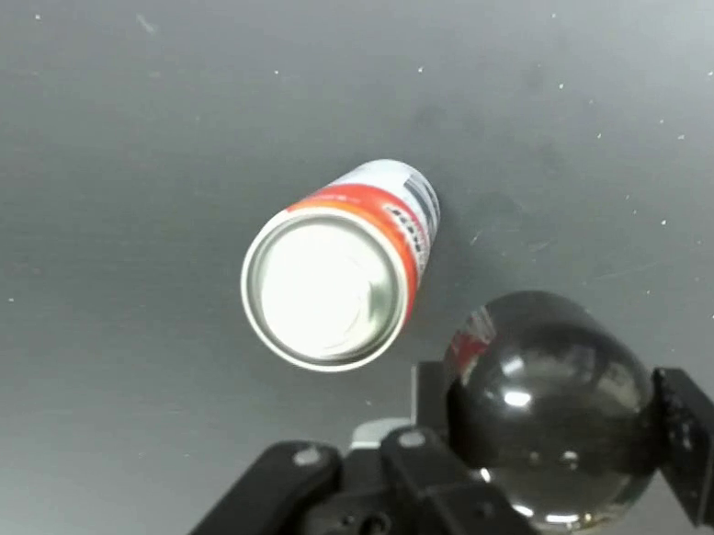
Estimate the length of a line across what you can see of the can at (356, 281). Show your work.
Real size ≈ 4.9 cm
Edges: (307, 197), (392, 343)
Size in the image = √((392 − 307)² + (343 − 197)²) = 169 px
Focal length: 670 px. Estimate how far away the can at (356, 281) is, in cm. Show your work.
Depth = focal length × real size ÷ size in the image = 670 × 4.9 ÷ 169 = 19.4 cm
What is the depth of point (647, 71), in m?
0.307
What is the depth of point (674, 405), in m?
0.149
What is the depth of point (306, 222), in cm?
18.6
